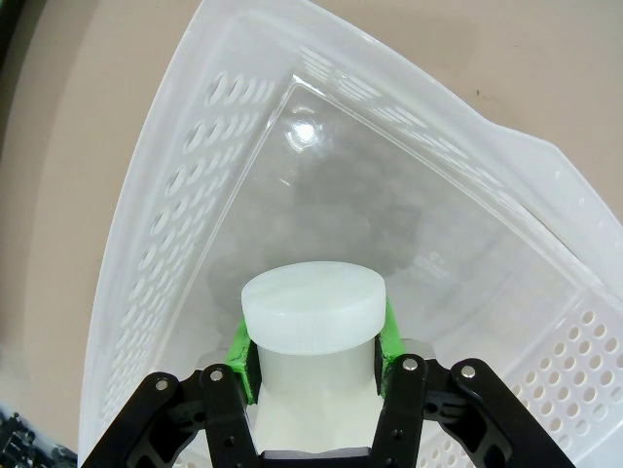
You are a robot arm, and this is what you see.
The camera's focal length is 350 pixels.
Query: Width across the white cap, please. Report lengths in meters. Roughly is fine.
Result: 0.05
Query: How far from the camera would you say the white cap is? Report lengths in meters. Roughly is fine.
Result: 0.11
